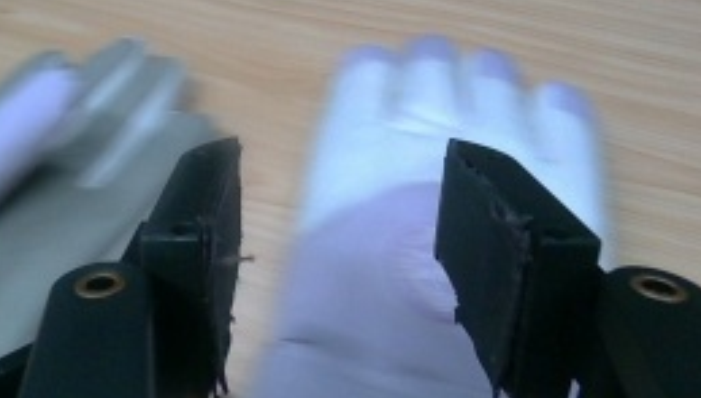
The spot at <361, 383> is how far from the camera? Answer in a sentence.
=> The range from the camera to the spot at <361, 383> is 6.2 inches.
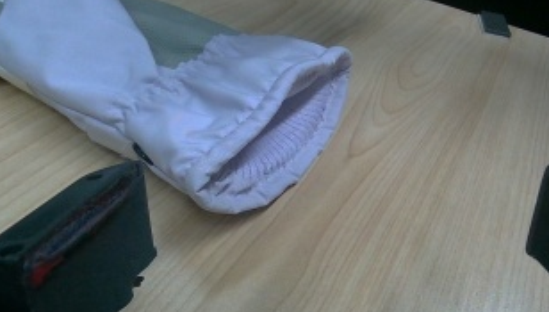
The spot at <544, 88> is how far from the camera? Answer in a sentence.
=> The range from the camera to the spot at <544, 88> is 9.9 inches.
